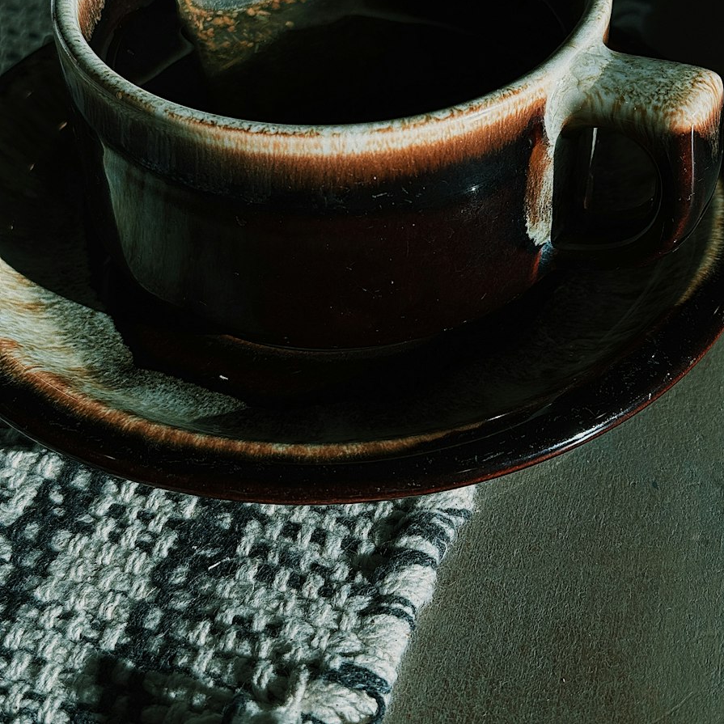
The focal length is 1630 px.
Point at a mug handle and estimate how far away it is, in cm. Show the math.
Position in the image: (663, 135)
Endpoints: (655, 60), (655, 258)
Size in the image = 258 - 60 = 198 px
Physical size ~ 3.3 cm
Depth = focal length * physical size / size in the image = 1630 * 3.3 / 198 = 27.2 cm
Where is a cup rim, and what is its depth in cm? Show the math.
Position in the image: (419, 124)
Endpoints: (52, 20), (608, 2)
Size in the image = sqrt((608 - 52)**2 + (20 - 2)**2) = 556 px
Physical size ~ 9.5 cm
Depth = focal length * physical size / size in the image = 1630 * 9.5 / 556 = 27.9 cm
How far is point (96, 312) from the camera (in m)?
0.291
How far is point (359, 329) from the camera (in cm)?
27.3
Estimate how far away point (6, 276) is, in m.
0.293
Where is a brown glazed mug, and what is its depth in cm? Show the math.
Position in the image: (393, 176)
Endpoints: (91, 182), (721, 95)
Size in the image = sqrt((721 - 91)**2 + (182 - 95)**2) = 636 px
Physical size ~ 10.5 cm
Depth = focal length * physical size / size in the image = 1630 * 10.5 / 636 = 26.9 cm
